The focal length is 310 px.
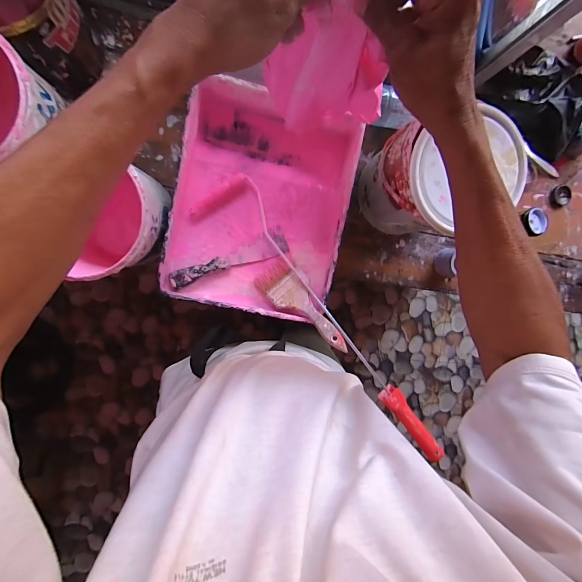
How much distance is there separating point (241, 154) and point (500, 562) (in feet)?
1.885

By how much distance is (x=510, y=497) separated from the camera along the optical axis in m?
0.215

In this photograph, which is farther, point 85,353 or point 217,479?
point 85,353

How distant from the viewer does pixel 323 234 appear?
0.556 m

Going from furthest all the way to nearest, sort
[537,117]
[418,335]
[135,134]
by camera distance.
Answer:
[418,335], [537,117], [135,134]

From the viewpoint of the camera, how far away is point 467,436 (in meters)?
0.280

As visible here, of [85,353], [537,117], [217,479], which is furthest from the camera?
[85,353]

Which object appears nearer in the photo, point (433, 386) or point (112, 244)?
point (112, 244)

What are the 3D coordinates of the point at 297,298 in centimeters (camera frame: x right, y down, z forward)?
(1.1, 1.3, 51.6)

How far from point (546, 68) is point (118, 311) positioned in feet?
4.913

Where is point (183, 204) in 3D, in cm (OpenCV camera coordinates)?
(-18.0, -14.6, 50.7)

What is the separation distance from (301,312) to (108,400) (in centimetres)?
120.7

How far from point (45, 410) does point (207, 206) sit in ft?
4.427

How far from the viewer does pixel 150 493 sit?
21.8 cm

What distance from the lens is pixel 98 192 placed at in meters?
0.177

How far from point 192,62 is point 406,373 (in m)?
1.565

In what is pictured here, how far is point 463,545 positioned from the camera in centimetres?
19.0

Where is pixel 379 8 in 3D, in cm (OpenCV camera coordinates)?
(6.2, -19.9, 21.3)

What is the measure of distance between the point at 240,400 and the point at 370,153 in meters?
0.537

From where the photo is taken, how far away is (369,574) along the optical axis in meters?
0.169

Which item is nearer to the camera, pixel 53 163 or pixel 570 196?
pixel 53 163

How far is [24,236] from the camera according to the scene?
150 millimetres

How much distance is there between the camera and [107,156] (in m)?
0.168
